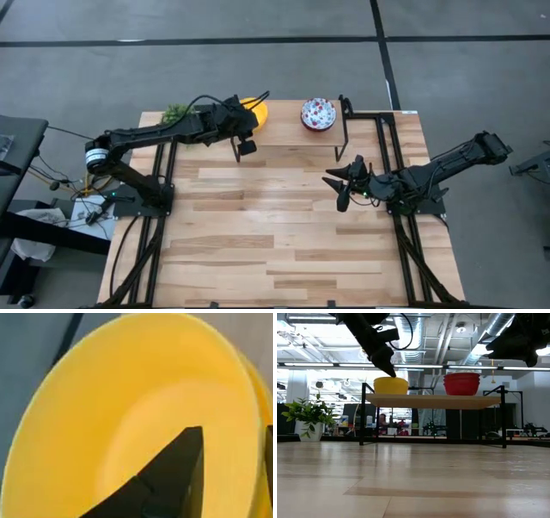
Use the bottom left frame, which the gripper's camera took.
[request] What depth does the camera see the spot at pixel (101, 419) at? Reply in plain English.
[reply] Looks like 18.5 centimeters.
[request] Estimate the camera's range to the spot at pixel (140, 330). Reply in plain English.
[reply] The camera is 16.0 centimeters from the spot at pixel (140, 330).
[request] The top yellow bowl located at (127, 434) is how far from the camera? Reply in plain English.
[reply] Roughly 18.8 centimeters from the viewpoint.
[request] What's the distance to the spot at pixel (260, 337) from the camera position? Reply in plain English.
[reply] Its depth is about 18.8 centimeters.
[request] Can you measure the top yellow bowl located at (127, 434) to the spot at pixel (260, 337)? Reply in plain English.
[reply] 8.1 centimeters or so.
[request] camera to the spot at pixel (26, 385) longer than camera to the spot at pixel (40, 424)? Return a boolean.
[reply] true
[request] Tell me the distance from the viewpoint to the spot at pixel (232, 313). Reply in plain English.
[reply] The depth is 20.3 centimeters.
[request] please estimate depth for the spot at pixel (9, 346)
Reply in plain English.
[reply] The camera is 221.0 centimeters from the spot at pixel (9, 346).
